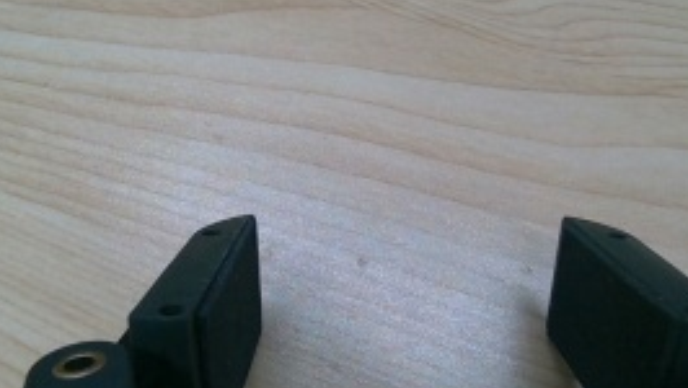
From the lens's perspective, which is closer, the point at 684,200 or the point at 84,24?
the point at 684,200

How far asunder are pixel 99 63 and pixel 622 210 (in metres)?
0.129

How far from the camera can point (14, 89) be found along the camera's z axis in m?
0.142

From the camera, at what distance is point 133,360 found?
64mm

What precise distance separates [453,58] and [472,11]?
1.9cm

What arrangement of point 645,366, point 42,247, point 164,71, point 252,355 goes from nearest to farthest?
point 645,366 < point 252,355 < point 42,247 < point 164,71

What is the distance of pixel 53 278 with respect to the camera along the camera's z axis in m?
0.112

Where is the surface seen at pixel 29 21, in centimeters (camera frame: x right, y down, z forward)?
(-8.3, -4.5, 15.6)

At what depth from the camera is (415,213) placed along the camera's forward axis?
4.67 inches

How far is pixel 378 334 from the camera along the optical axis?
0.340 ft

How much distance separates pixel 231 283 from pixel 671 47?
131mm

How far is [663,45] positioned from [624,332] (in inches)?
4.12

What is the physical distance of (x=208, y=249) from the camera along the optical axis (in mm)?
82

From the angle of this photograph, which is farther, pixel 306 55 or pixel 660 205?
pixel 306 55

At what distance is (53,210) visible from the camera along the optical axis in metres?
0.121

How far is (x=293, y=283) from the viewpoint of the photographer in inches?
4.35

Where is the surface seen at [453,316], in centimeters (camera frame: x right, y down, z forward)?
(2.1, 2.4, 10.5)

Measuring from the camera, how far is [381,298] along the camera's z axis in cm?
10.8

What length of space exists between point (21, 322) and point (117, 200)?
0.100 feet

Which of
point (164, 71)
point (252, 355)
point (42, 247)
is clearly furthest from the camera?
point (164, 71)

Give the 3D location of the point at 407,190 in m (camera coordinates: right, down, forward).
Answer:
(0.014, -0.001, 0.122)

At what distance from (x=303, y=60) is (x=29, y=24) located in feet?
0.245
